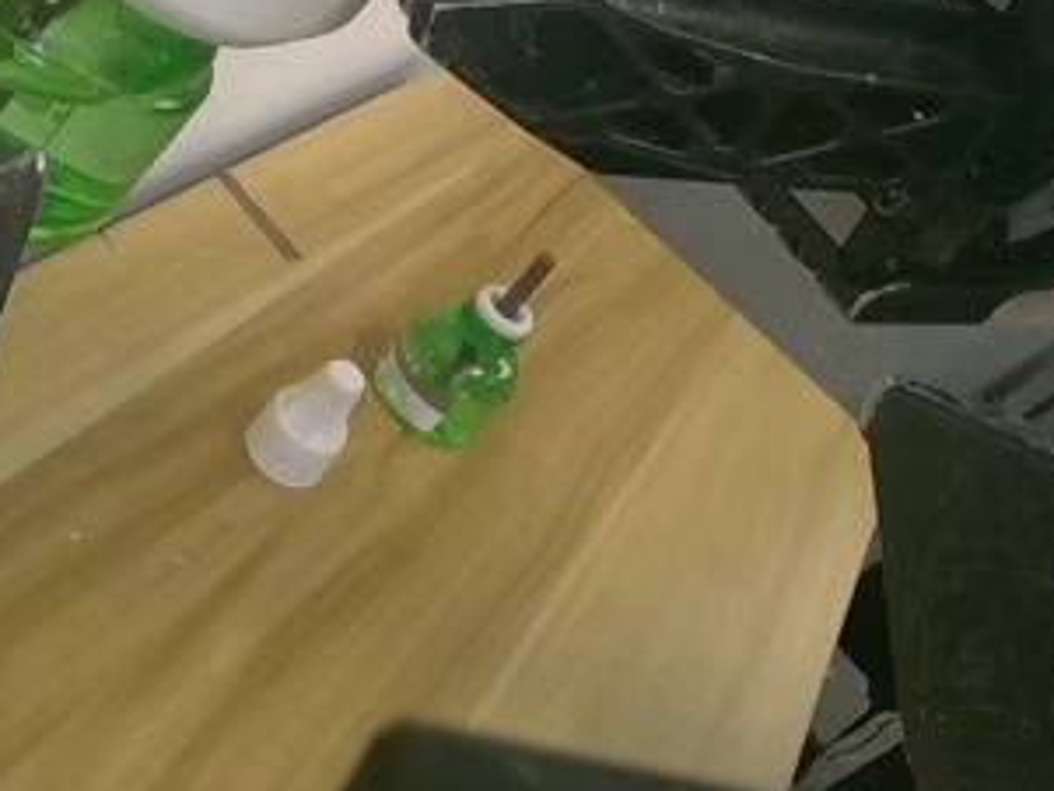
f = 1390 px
Along its longest axis, how long is the tiny white cap near (295, 435)? Report lengths in centimeters. No need to be exact.
Answer:
4 cm.
How much distance lies between the bottle near (442, 383) and the tiny white cap near (295, 435), point to point? Report lengths in centimeters. No need to be exact.
Answer:
7 cm.
teleop here, will the tiny white cap near (295, 435) fit between the pads at 4 cm open?
Answer:
Yes.
